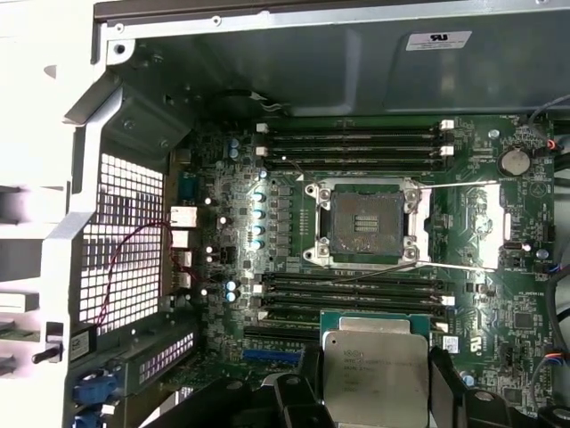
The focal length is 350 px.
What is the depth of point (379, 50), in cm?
16.3
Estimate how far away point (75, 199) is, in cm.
16.3
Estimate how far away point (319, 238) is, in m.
0.245
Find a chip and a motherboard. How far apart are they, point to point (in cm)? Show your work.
Chip: at (367, 220), depth ≈ 24.1 cm
Motherboard: at (408, 216), depth ≈ 23.7 cm
Offset across the image ≈ 2.7 cm
Depth offset = 24.1 - 23.7 = 0.4 cm
Straight-line distance = √(offset across the image² + depth offset²) = √(2.7² + 0.4²) = 2.7 cm
